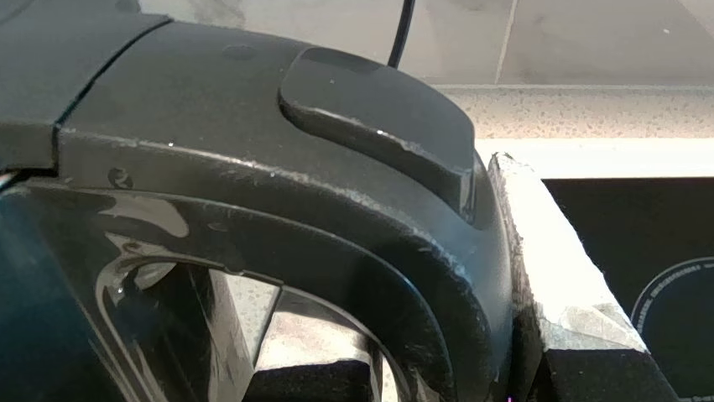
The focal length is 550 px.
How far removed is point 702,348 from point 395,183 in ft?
1.133

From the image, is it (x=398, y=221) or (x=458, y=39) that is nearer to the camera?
(x=398, y=221)

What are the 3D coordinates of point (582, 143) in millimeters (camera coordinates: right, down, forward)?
(198, -50, 464)

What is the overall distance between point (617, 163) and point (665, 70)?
92mm

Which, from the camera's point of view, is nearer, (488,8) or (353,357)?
(353,357)

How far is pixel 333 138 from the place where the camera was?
0.072 m

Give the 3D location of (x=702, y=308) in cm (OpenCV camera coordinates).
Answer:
(23.0, 7.1, 34.6)

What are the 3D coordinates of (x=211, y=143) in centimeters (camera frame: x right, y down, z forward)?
(-1.7, -0.7, 6.6)

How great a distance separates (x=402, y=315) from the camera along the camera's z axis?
7.4 cm

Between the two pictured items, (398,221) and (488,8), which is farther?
(488,8)

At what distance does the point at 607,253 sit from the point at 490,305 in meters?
0.343

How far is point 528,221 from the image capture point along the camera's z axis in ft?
0.315

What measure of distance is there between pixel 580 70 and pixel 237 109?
44.1cm

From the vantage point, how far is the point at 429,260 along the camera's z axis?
0.069 metres

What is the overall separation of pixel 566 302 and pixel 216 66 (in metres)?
0.062

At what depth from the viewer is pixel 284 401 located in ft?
0.253

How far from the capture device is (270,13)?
40.5 centimetres

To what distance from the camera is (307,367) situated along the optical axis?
0.082 meters

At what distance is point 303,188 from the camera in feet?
0.215

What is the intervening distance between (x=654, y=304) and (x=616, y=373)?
1.067 feet

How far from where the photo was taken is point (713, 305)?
34.8 cm
